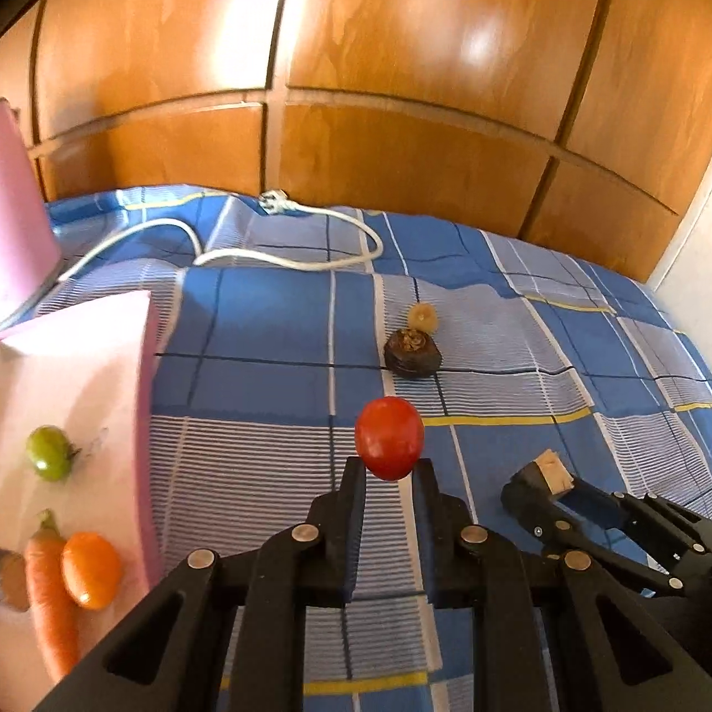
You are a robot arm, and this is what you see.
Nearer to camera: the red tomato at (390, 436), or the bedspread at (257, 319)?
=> The red tomato.
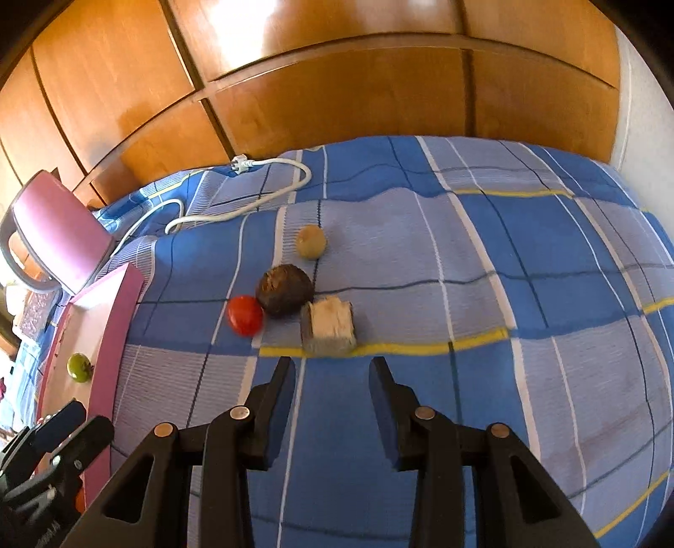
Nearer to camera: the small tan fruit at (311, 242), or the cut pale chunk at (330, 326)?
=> The cut pale chunk.
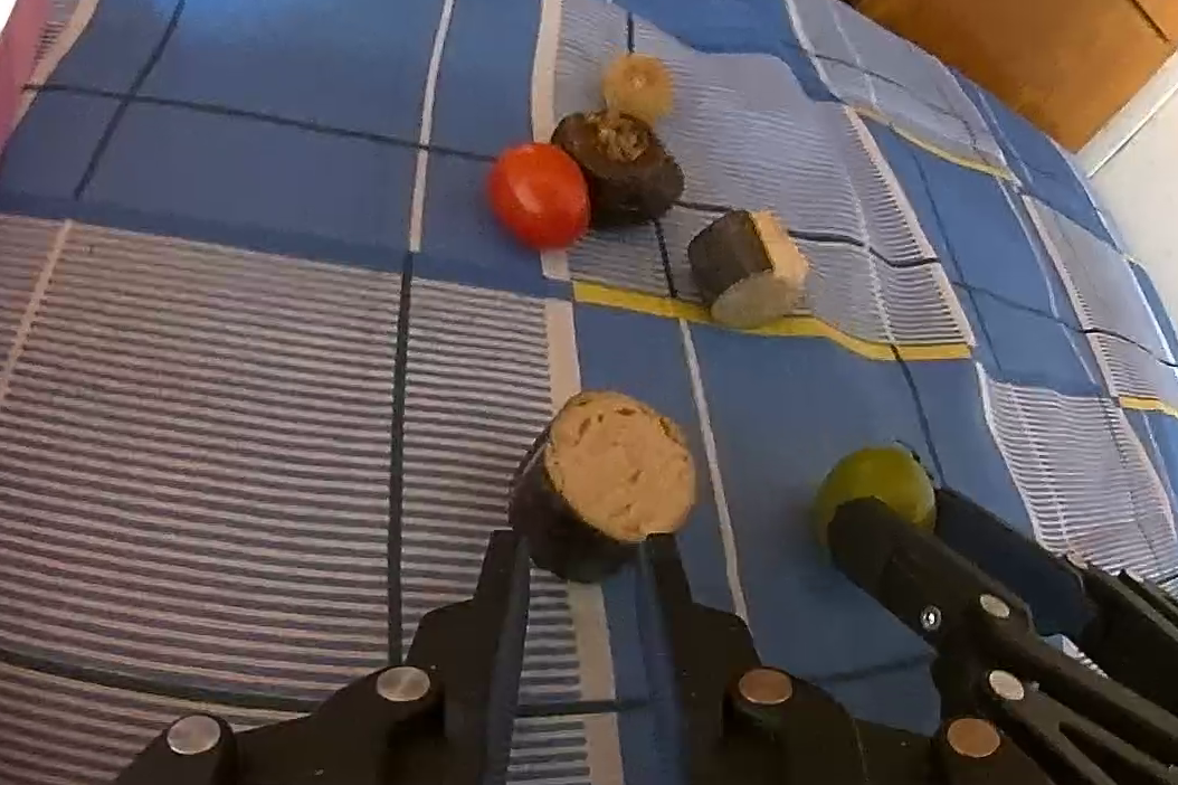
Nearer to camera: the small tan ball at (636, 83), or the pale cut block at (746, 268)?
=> The pale cut block.
